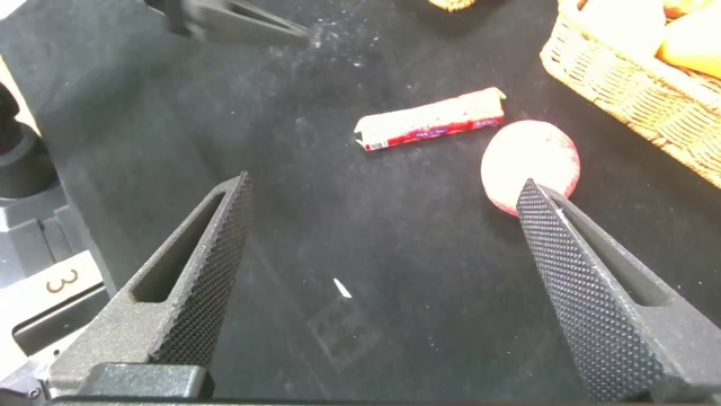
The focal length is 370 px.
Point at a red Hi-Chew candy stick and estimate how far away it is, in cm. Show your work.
Pixel: (469, 112)
Edge pixels: (362, 136), (500, 105)
Size in the image = √((500 - 362)² + (136 - 105)²) = 141 px
Real size ≈ 12.6 cm
Distance from the camera = focal length · real size / size in the image = 370 · 12.6 / 141 = 33.1 cm
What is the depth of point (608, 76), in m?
0.287
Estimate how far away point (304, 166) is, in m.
0.369
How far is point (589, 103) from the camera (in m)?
0.319
